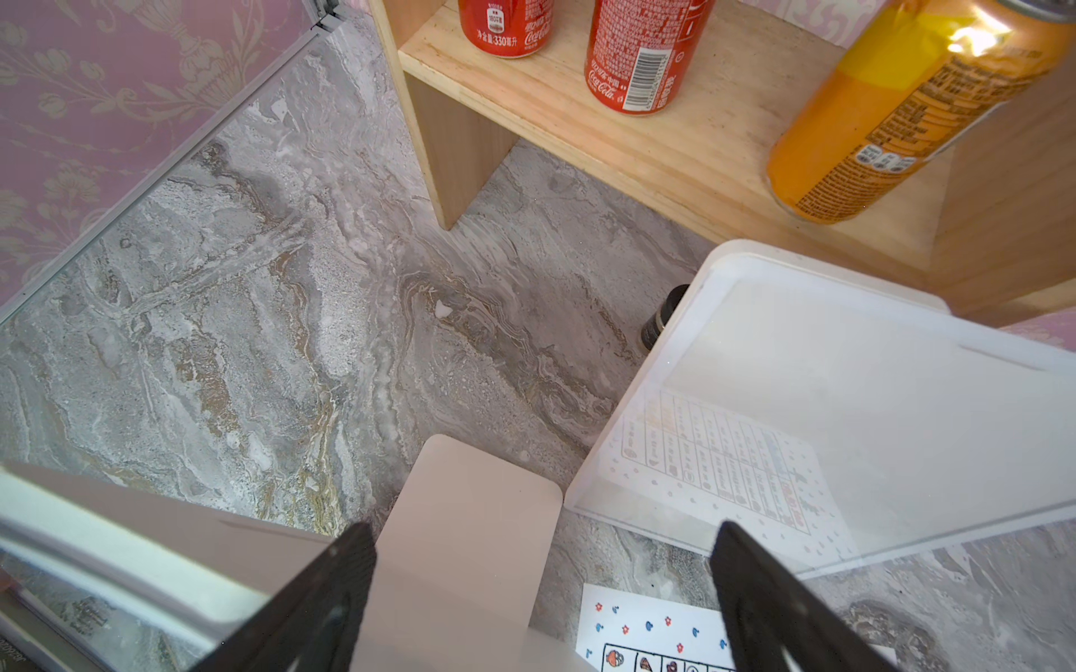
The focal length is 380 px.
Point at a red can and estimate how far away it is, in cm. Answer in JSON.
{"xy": [644, 33], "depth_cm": 20.4}
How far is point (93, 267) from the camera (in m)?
0.422
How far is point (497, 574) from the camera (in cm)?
34.3
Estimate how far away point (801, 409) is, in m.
0.190
